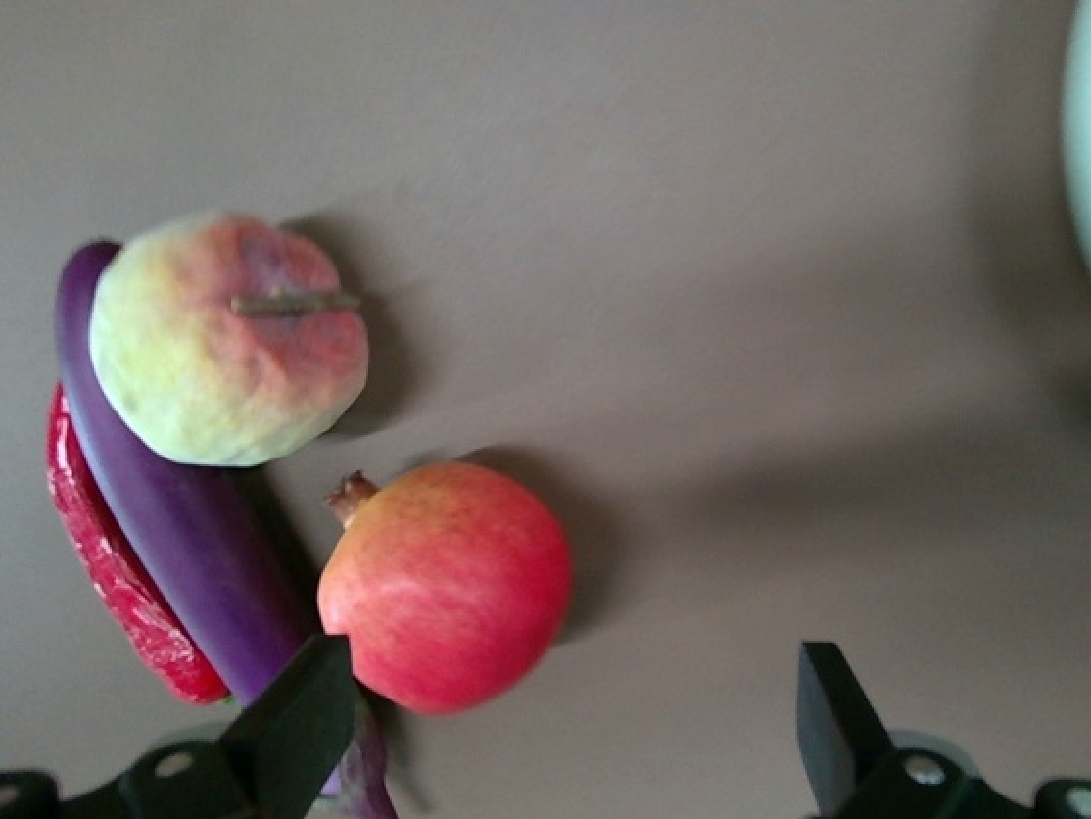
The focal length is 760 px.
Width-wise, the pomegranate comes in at 0.076 m.
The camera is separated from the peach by 0.209 m.
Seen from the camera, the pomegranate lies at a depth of 0.214 m.
